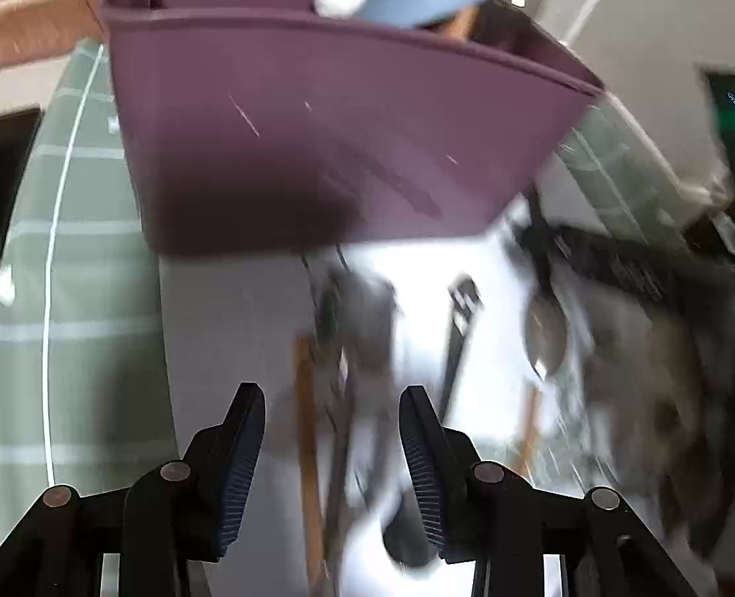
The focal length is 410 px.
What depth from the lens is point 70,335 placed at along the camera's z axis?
125 mm

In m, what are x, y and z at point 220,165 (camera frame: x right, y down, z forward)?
(-0.047, -0.043, 0.119)

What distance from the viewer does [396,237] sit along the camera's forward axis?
0.19 metres

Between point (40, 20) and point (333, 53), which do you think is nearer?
point (333, 53)

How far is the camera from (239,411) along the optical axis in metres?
0.10

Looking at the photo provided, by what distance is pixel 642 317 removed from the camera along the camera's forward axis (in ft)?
0.80

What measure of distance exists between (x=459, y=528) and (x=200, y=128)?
0.12m

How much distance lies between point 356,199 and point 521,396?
0.390ft

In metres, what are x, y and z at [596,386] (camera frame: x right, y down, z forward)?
(0.131, 0.050, 0.201)

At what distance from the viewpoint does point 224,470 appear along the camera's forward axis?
0.08 m

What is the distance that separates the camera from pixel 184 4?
0.392 ft

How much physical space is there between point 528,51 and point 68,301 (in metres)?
0.24

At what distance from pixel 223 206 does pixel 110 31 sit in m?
0.08

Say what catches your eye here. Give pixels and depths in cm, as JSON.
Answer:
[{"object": "dark spatula", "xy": [361, 311], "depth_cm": 17.5}, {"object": "purple bin", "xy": [315, 133], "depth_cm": 11.9}, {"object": "wooden stick", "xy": [305, 437], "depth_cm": 14.3}]

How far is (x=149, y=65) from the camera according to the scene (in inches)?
3.12

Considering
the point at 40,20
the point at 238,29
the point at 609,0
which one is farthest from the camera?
the point at 609,0

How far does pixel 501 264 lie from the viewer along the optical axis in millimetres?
216

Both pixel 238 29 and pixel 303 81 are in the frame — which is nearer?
pixel 238 29
